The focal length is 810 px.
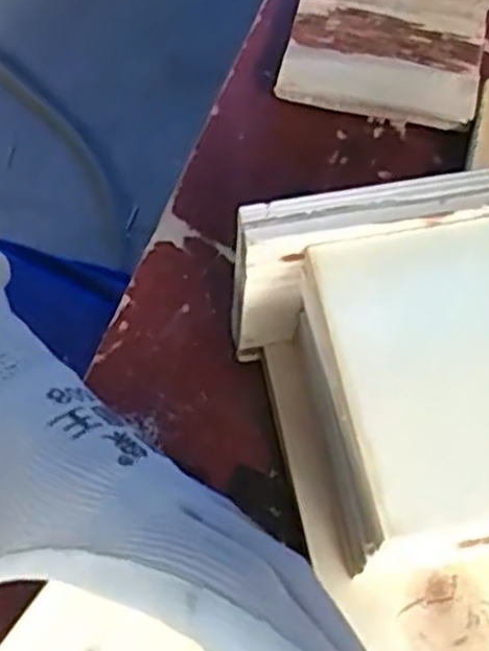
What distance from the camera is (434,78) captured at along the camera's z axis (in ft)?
1.22

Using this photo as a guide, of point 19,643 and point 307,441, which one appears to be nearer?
point 19,643

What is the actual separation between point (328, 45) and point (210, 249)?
4.55 inches

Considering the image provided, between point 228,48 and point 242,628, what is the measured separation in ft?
5.37

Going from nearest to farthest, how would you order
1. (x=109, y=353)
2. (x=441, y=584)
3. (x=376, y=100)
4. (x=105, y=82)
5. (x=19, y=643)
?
(x=19, y=643), (x=441, y=584), (x=109, y=353), (x=376, y=100), (x=105, y=82)

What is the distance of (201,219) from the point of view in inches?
13.86

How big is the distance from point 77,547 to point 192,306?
0.15 m

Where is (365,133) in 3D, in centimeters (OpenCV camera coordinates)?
(5.7, -9.1, 37.9)

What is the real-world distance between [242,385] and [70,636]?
13.1 cm

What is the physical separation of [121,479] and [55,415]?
0.089ft

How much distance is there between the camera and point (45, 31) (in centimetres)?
122.1

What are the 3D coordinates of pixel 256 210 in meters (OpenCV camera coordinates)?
(0.004, -0.037, 0.255)

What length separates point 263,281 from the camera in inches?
10.60

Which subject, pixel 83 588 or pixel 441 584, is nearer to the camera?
pixel 83 588

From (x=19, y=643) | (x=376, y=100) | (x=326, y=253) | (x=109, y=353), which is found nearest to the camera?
(x=19, y=643)

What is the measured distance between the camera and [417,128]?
374 mm

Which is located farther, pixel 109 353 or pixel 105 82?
pixel 105 82

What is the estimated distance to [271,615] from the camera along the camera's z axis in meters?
0.20

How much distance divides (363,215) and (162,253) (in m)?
0.12

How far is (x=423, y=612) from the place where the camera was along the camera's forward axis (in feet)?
0.92

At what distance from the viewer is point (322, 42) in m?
0.38

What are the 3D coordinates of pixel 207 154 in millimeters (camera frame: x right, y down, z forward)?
(-17, -79, 366)

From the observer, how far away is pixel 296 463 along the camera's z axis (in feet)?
0.99
